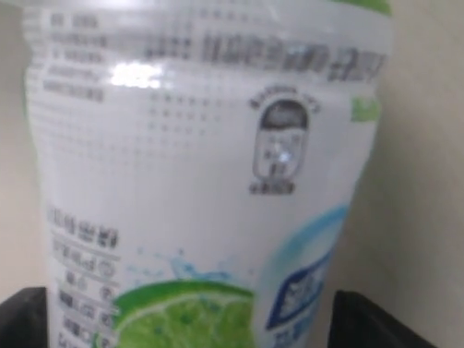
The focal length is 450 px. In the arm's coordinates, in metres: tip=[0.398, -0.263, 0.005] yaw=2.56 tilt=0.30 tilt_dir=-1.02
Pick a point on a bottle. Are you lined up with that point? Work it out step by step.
Bottle: pixel (202, 232)
Going straight down, the gripper lands at: (197, 321)
Offset right in the image ≈ 0.012 m
Offset up in the image ≈ 0.039 m
Image right, in the arm's axes = (cos(yaw), sin(yaw)) = (cos(2.56), sin(2.56)) = (-0.836, 0.549)
Image up, in the arm's axes = (-sin(yaw), cos(yaw)) = (-0.549, -0.836)
Move = offset right · image right + offset up · image up = 0.012 · (-0.836, 0.549) + 0.039 · (-0.549, -0.836) = (-0.031, -0.026) m
Target = tip + move = (0.398, -0.263) + (-0.031, -0.026) = (0.367, -0.289) m
Length of the move = √((-0.031)² + (-0.026)²) = 0.040 m
Lined up (within 0.02 m)? 0.040 ≥ 0.02, so no
